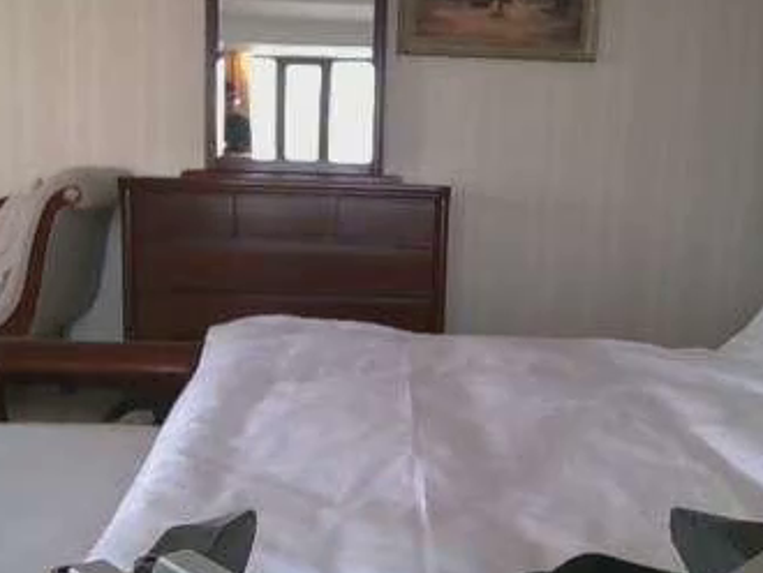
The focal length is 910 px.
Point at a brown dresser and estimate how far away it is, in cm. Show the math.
Location: (223, 248)
Edge pixels: (126, 256), (445, 256)
Size in pixels = 445 - 126 = 319 px
Physical size: about 112.2 cm
Depth = focal length * physical size / size in pixels = 910 * 112.2 / 319 = 320.1 cm
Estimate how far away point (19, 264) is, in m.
2.924
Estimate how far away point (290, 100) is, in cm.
357.0
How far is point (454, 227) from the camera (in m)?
3.730
